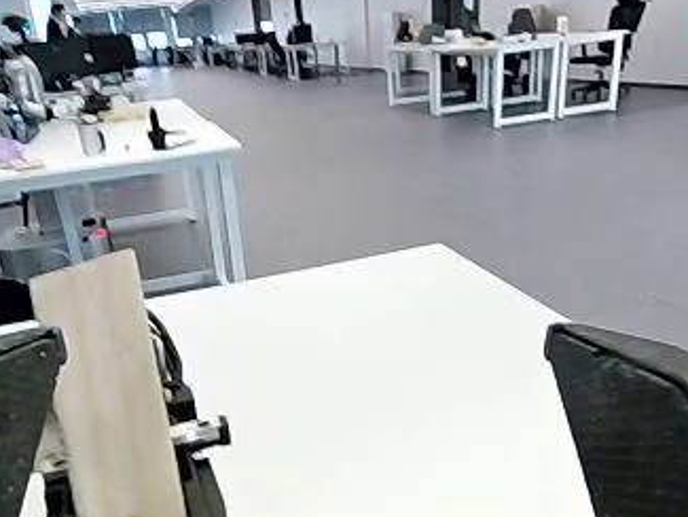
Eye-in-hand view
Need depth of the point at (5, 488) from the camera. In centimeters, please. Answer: 7.9 cm
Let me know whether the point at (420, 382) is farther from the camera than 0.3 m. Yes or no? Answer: Yes
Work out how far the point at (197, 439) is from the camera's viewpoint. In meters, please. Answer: 0.285 m
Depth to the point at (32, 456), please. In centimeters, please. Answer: 8.7 cm
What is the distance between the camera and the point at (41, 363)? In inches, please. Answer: 3.5 in
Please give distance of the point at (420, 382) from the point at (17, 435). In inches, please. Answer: 22.1 in
